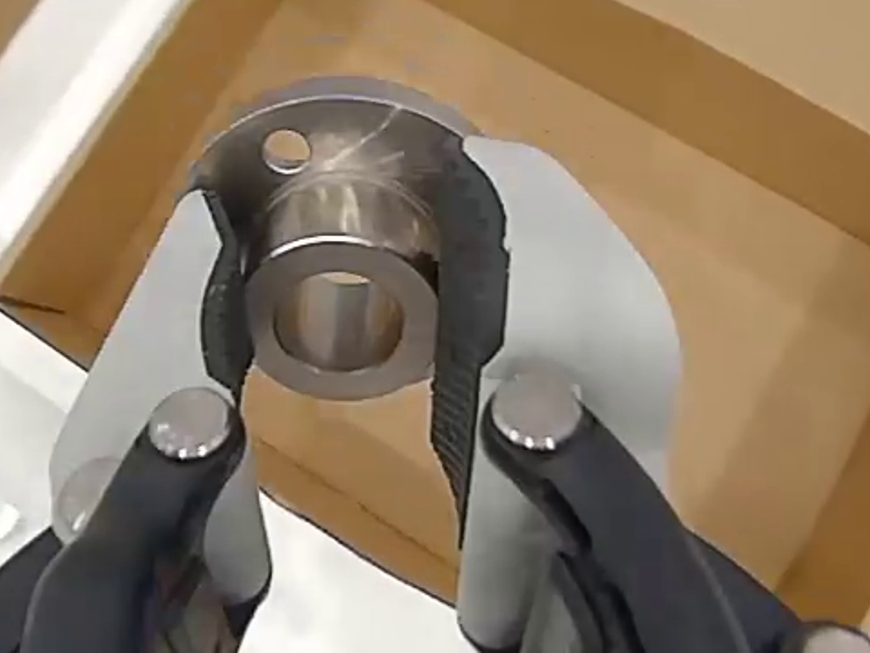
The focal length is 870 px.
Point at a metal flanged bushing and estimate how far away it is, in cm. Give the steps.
Location: (321, 176)
Endpoints: (295, 390), (346, 78)
Size in pixels = √((346 − 295)² + (390 − 78)²) = 316 px
True size ≈ 5.0 cm
Depth = focal length × true size / size in pixels = 870 × 5.0 / 316 = 13.8 cm
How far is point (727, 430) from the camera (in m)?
0.351
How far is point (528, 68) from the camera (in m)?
0.385
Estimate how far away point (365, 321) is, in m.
0.139
